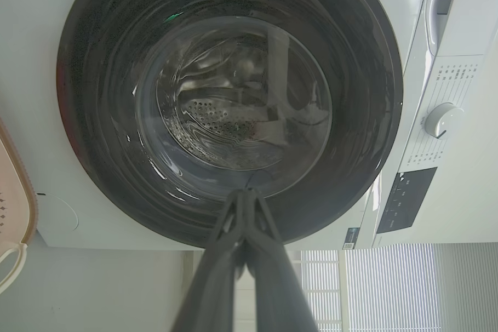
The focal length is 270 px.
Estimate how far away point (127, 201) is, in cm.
46.9
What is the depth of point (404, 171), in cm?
49.5
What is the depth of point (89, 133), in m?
0.403
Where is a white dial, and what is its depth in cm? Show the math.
Location: (445, 118)
Edge pixels: (433, 136), (453, 104)
Size in the image = sqrt((453 - 433)^2 + (136 - 104)^2) = 38 px
Physical size: about 5.7 cm
Depth = focal length * physical size / size in the image = 270 * 5.7 / 38 = 40.5 cm
